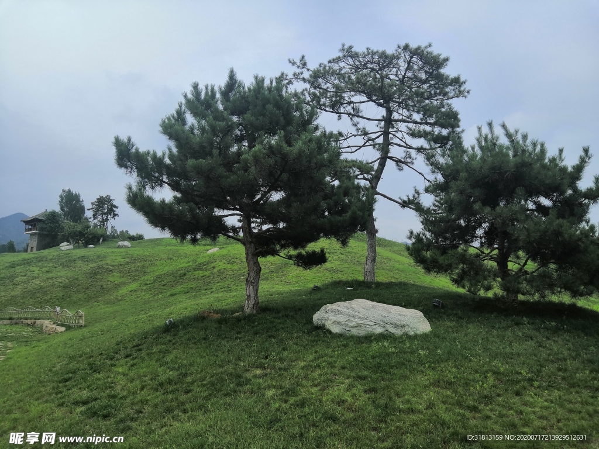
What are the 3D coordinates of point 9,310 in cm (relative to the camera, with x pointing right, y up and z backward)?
(-1976, -587, -2212)

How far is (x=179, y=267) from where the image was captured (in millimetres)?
30172

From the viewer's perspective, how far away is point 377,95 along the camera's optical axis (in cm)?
1723

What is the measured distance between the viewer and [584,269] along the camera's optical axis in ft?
31.2

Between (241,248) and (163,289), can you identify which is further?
(241,248)

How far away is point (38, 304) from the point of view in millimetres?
24766

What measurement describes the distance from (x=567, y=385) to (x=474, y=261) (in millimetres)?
5280

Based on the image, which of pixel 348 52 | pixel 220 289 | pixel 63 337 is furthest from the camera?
pixel 220 289

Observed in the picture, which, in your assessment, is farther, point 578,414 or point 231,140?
point 231,140

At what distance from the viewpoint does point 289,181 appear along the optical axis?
36.8 ft

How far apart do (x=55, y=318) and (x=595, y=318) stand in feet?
87.5

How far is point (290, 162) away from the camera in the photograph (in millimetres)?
10406

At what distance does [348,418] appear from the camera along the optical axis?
5633 millimetres

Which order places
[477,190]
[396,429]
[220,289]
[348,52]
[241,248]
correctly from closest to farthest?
1. [396,429]
2. [477,190]
3. [348,52]
4. [220,289]
5. [241,248]

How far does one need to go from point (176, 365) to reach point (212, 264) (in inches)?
814

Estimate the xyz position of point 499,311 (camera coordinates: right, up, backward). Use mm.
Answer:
(7097, -3107, -11555)

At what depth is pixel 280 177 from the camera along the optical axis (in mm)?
11188

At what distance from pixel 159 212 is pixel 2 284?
29.5 meters

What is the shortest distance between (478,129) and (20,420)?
16236 millimetres

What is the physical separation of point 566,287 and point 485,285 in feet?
7.35

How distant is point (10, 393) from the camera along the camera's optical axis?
8578mm

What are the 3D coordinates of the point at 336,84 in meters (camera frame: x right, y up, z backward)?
(2.00, 7.65, -17.75)

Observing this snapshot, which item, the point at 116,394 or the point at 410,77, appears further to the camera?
the point at 410,77
